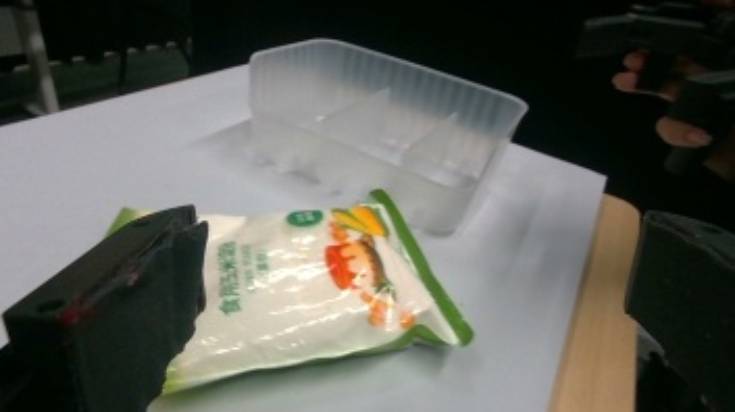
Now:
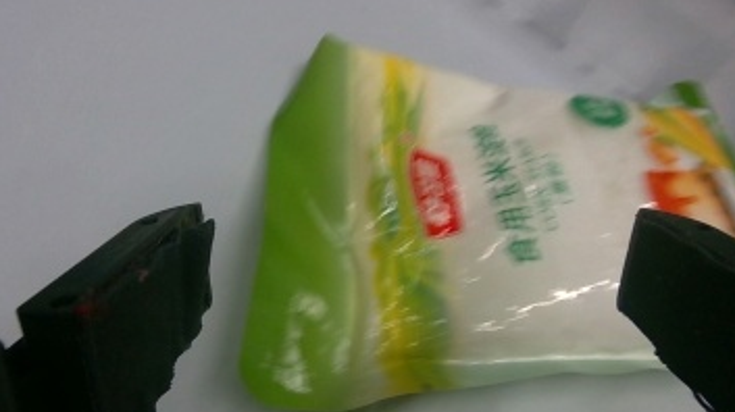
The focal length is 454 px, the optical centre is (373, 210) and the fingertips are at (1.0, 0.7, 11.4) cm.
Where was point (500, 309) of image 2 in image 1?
[211, 341]
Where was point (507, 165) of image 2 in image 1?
[231, 261]
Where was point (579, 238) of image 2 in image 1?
[270, 293]
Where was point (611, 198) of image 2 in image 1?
[297, 267]
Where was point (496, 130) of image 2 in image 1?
[232, 243]
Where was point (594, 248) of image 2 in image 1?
[279, 298]
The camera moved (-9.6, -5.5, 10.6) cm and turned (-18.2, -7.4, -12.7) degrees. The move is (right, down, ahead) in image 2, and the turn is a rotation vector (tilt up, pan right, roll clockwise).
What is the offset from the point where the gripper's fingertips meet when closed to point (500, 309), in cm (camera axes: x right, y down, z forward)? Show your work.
Same point in image 1: (211, 341)
Lens distortion: small
Corrected for the turn = (211, 341) rotated by (18.2, 7.4, 12.7) degrees = (270, 162)
Parallax in x = 270 - 500 = -230 px
Pixels from centre = 270 - 373 = -103 px
Depth = (focal length * move right - pixels from centre * move ahead) / parallax = (454 * (-9.6) - (-103) * 10.6) / (-230) = (-4358.4 - (-1091.8)) / (-230) = -3266.6 / (-230) = 14.2 cm
Right of the camera = (x - centre x) * depth / focal length = (500 - 373) * 14.2 / 454 = 4.0 cm
Down from the camera = (y - centre y) * depth / focal length = (309 - 210) * 14.2 / 454 = 3.1 cm
From the fingertips = (right, down, depth) - fingertips = (4.0, 3.1, 14.2) - (1.0, 0.7, 11.4) = (3.0, 2.4, 2.8) cm
Between the fingers? no
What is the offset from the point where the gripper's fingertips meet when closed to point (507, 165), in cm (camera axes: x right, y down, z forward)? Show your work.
Same point in image 1: (231, 261)
Lens distortion: small
Corrected for the turn = (231, 261) rotated by (18.2, 7.4, 12.7) degrees = (299, 91)
Parallax in x = 299 - 507 = -208 px
Pixels from centre = 299 - 373 = -74 px
Depth = (focal length * move right - pixels from centre * move ahead) / parallax = (454 * (-9.6) - (-74) * 10.6) / (-208) = (-4358.4 - (-784.4)) / (-208) = -3574 / (-208) = 17.2 cm
Right of the camera = (x - centre x) * depth / focal length = (507 - 373) * 17.2 / 454 = 5.1 cm
Down from the camera = (y - centre y) * depth / focal length = (165 - 210) * 17.2 / 454 = -1.7 cm
From the fingertips = (right, down, depth) - fingertips = (5.1, -1.7, 17.2) - (1.0, 0.7, 11.4) = (4.1, -2.4, 5.8) cm
Between the fingers? no
